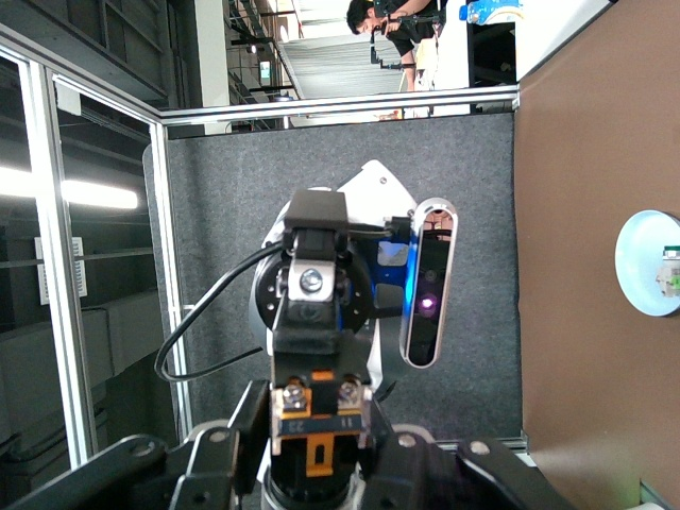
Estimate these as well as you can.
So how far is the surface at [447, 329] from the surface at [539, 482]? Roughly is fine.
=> 139 cm
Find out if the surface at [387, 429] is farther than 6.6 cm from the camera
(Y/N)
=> Y
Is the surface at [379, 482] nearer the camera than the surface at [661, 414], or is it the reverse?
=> the surface at [379, 482]
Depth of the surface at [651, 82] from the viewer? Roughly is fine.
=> 72 cm
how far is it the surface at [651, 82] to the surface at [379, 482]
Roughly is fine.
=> 90 cm
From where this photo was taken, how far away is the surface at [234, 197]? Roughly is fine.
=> 147 cm
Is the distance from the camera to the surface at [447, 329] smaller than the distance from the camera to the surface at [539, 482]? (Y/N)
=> N
